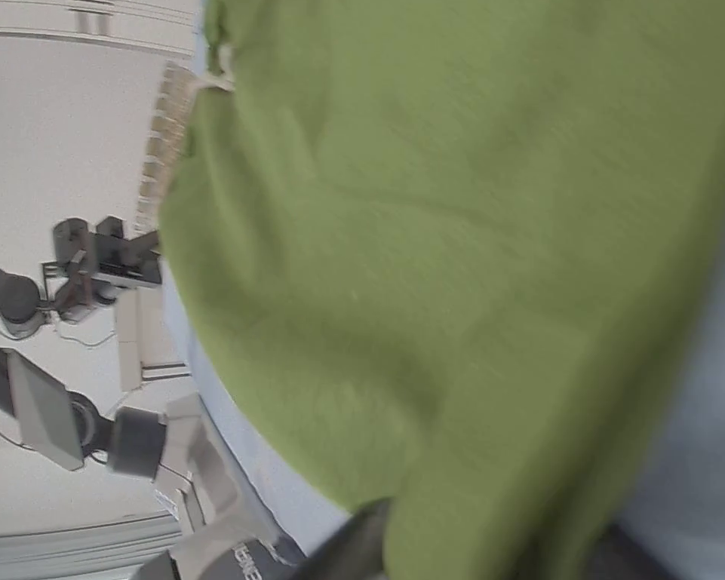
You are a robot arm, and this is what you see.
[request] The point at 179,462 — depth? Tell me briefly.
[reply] 41.1 cm from the camera.
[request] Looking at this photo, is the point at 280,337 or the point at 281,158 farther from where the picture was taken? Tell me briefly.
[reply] The point at 281,158 is farther.
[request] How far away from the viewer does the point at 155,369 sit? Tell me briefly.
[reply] Its depth is about 324.9 cm.
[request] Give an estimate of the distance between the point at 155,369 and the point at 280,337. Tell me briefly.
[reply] roughly 366.0 cm
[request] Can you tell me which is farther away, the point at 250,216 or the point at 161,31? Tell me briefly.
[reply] I'd go with the point at 161,31.
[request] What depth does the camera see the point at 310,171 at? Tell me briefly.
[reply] I'd say 11.8 cm.
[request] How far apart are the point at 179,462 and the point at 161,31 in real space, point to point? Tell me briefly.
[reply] Roughly 242.2 cm.
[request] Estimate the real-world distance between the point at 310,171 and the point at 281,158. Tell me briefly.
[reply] About 2.3 cm apart.
